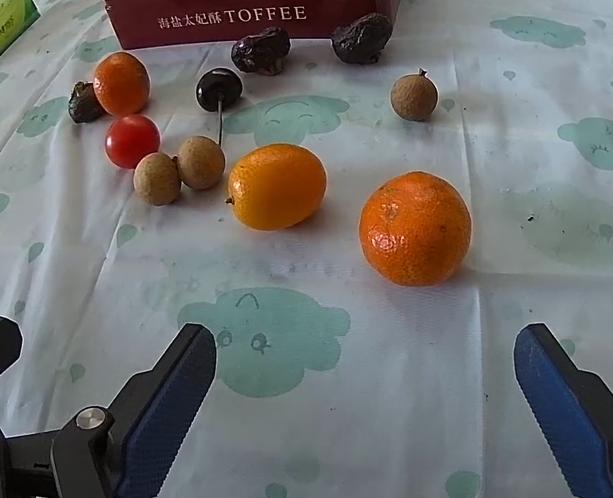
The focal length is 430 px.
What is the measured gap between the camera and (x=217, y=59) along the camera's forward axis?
0.899ft

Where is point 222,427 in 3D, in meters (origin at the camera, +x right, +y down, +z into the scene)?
(-0.032, 0.065, 0.145)

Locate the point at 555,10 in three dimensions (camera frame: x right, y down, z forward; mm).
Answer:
(193, -189, 258)

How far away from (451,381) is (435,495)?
4.1 centimetres

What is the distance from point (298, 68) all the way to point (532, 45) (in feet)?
0.522

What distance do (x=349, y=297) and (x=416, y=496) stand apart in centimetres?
7.9

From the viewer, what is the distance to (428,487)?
12.1 centimetres

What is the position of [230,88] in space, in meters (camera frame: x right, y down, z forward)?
(-0.045, -0.090, 0.230)

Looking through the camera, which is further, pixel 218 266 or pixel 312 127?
pixel 312 127

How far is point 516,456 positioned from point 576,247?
3.59 inches

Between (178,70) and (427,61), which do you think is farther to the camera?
(178,70)

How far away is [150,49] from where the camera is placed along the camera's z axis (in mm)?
307

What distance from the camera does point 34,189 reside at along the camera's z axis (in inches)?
9.39

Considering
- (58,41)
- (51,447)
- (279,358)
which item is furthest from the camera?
(58,41)

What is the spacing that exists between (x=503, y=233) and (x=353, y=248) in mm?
64

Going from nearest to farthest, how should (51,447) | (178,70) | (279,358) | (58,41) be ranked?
1. (51,447)
2. (279,358)
3. (178,70)
4. (58,41)

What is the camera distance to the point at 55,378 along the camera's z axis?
0.163 metres

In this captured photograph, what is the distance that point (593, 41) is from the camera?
230 mm

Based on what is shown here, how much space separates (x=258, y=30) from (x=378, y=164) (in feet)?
0.508

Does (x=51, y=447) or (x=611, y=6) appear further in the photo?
(x=611, y=6)

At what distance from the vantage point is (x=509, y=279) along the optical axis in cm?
15.4

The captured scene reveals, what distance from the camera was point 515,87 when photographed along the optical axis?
212 mm

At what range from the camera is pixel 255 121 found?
0.230 metres
